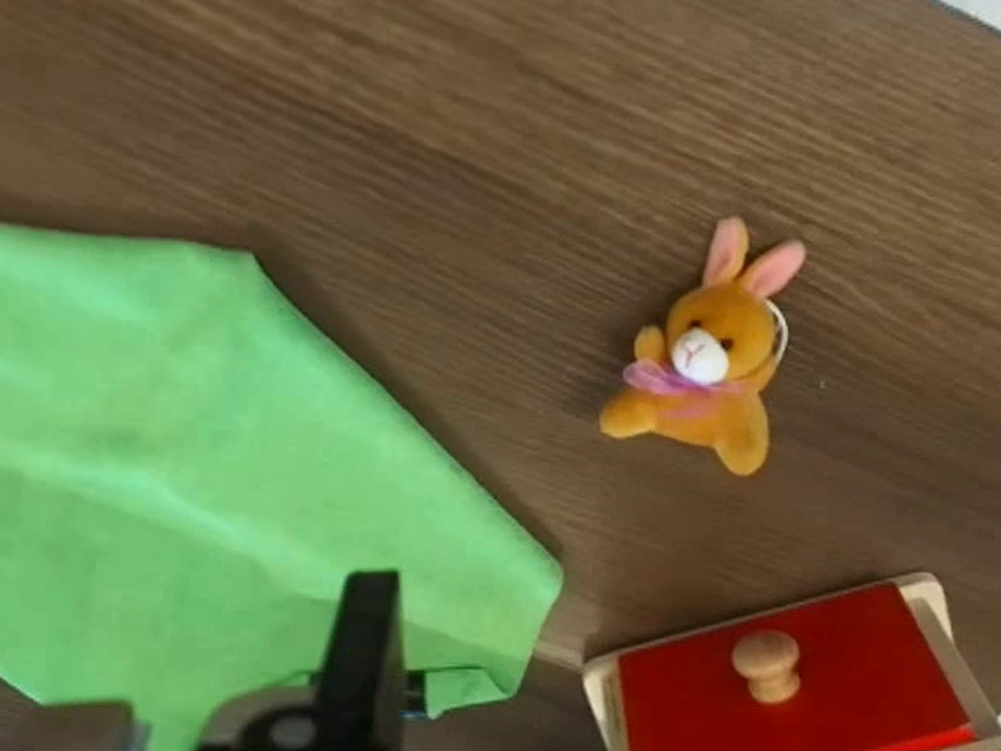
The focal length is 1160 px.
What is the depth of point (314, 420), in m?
0.435
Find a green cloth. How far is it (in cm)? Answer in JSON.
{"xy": [115, 470], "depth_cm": 45.5}
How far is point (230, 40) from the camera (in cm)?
38.4
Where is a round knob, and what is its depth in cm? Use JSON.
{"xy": [766, 652], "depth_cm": 44.4}
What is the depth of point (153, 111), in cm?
39.5
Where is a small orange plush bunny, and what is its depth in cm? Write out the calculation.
Location: (703, 368)
Edges: (682, 441), (745, 229)
Apparent size = √((745 − 682)² + (441 − 229)²) = 221 px
True size ≈ 7.7 cm
Depth = focal length × true size / apparent size = 1160 × 7.7 / 221 = 40.4 cm
